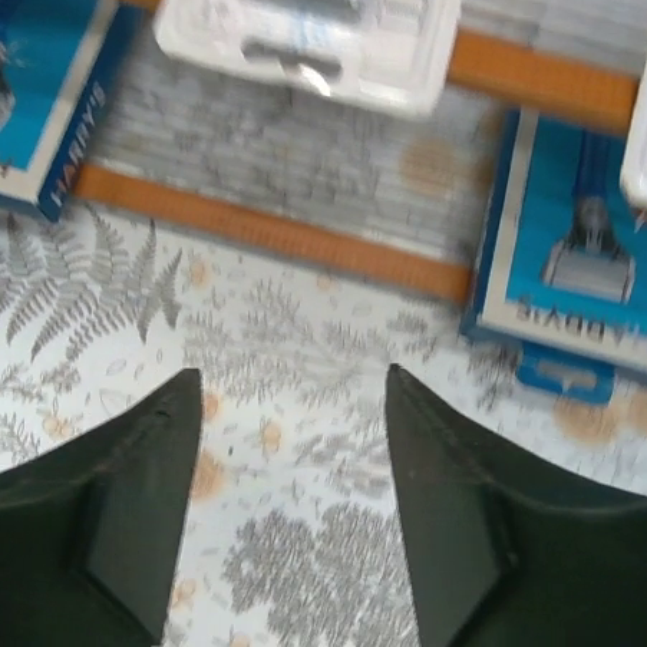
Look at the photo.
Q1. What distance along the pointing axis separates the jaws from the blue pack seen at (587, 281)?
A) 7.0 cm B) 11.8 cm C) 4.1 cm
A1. B)

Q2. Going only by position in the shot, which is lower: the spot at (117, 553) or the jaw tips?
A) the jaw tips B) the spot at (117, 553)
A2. B)

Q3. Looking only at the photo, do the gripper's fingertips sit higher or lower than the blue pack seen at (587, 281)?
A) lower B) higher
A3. A)

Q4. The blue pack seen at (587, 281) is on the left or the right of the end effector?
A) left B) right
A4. B)

